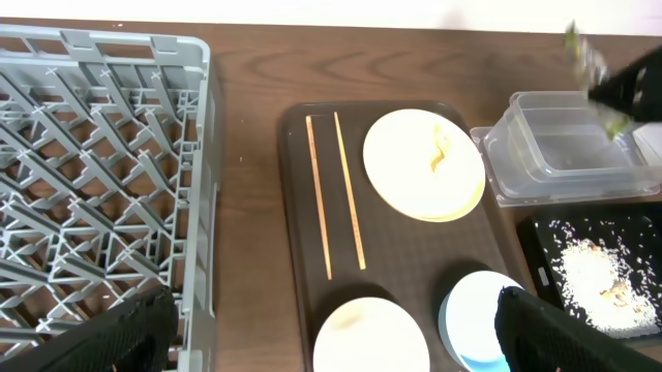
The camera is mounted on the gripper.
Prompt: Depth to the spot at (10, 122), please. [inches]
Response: About 16.4 inches.

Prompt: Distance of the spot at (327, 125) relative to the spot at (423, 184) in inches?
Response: About 6.5 inches.

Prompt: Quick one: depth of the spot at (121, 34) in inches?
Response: About 15.7 inches.

